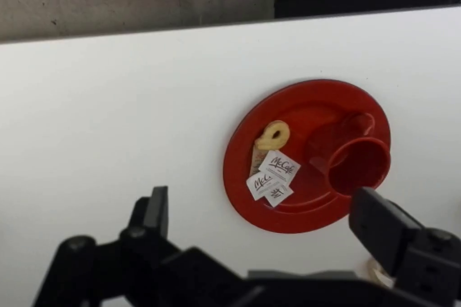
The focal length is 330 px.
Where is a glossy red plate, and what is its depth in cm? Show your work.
Location: (237, 167)
Opposite edges: (257, 226), (346, 83)
Apparent size = √((346 − 257)² + (226 − 83)²) = 168 px
Real size ≈ 26.0 cm
Depth = focal length × real size ÷ apparent size = 330 × 26.0 ÷ 168 = 51.1 cm
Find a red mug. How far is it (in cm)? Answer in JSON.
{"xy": [358, 165], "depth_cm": 50.0}
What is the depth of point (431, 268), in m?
0.092
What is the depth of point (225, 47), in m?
0.439
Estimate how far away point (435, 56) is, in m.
0.476
